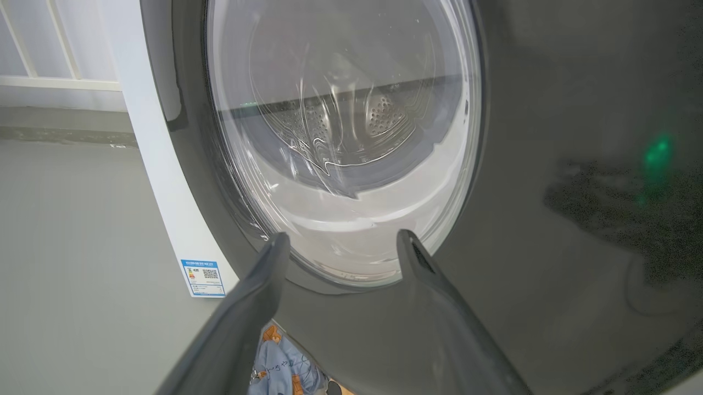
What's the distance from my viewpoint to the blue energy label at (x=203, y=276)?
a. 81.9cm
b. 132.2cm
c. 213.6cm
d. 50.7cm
d
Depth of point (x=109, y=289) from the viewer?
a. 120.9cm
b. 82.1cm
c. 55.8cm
c
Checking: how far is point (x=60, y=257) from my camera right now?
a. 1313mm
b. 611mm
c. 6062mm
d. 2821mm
b
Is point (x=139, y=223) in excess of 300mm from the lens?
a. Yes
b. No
a
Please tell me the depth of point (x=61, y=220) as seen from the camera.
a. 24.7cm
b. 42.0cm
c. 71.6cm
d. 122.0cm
c
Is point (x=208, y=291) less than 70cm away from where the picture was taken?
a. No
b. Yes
b
